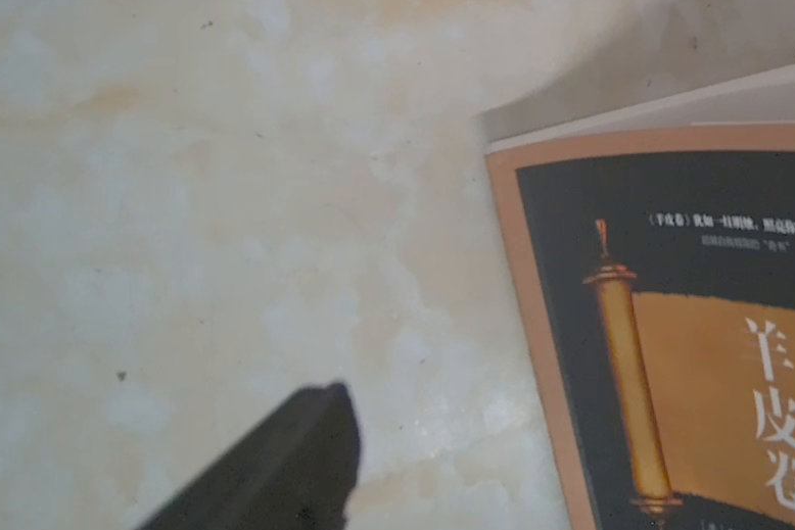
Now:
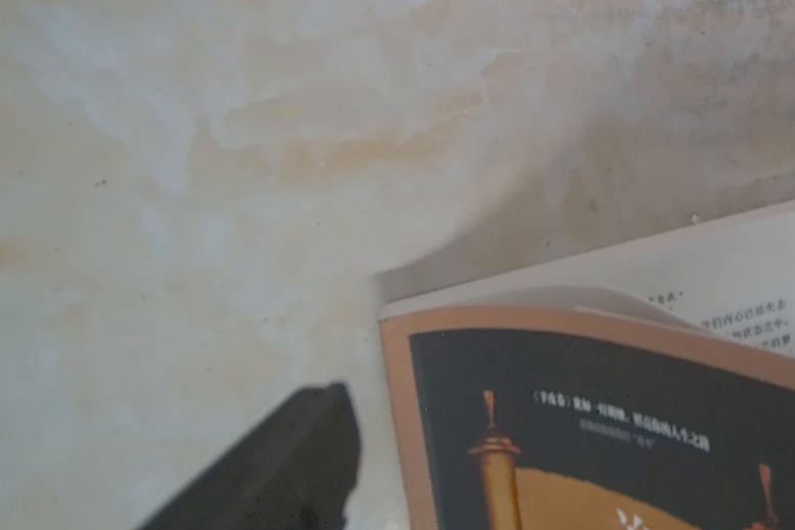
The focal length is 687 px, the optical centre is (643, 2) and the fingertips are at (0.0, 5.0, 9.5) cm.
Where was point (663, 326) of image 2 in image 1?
[794, 122]
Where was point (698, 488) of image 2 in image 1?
out of view
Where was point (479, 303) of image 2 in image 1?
[586, 133]
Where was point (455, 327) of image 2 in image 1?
[562, 158]
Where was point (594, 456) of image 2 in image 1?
[719, 270]
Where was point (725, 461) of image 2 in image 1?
out of view
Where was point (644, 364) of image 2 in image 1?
[773, 165]
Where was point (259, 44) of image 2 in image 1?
out of view
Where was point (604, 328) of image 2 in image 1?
[725, 138]
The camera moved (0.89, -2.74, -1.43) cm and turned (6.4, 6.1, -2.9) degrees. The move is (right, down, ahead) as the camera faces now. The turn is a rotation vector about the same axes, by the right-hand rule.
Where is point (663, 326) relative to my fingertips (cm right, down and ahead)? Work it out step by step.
Match in image 1: (794, 122)
Lens distortion: small, but non-square pixels can throw off triangulation
Depth ≈ 16.6 cm
Right of the camera ≈ 0.5 cm
Down from the camera ≈ 7.3 cm
Offset = (right, down, depth) - fingertips = (0.5, 7.3, 16.6) - (0.0, 5.0, 9.5) = (0.5, 2.3, 7.1) cm
Would the fingertips close on that exact spot? no
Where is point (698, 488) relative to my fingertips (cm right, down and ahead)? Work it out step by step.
Match in image 1: out of view, so can't triangulate
Depth ≈ 16.6 cm
Right of the camera ≈ 1.3 cm
Down from the camera ≈ 11.0 cm
Offset = (right, down, depth) - fingertips = (1.3, 11.0, 16.6) - (0.0, 5.0, 9.5) = (1.3, 6.0, 7.1) cm
Would the fingertips close on that exact spot? no
